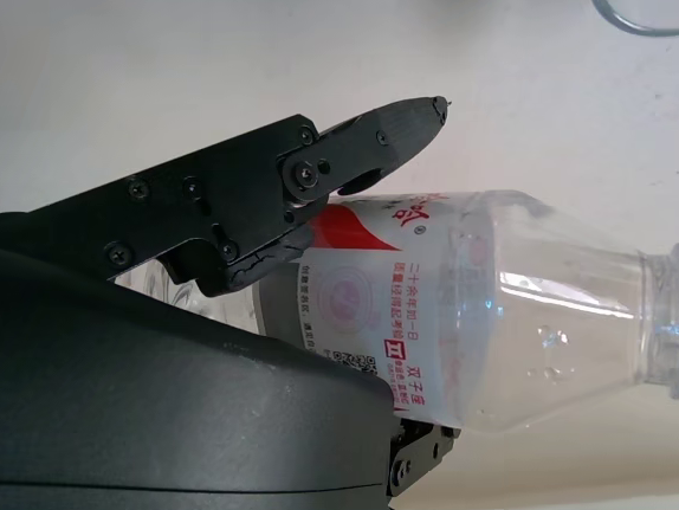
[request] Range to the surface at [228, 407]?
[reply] about 6.1 cm
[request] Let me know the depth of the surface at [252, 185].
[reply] about 8.3 cm
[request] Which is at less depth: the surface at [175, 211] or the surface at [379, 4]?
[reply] the surface at [175, 211]
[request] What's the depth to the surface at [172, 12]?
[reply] about 20.5 cm
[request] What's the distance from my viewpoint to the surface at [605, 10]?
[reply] about 22.5 cm
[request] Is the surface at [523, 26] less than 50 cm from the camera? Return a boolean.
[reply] true
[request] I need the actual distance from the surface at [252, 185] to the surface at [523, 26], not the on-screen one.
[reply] about 20.9 cm
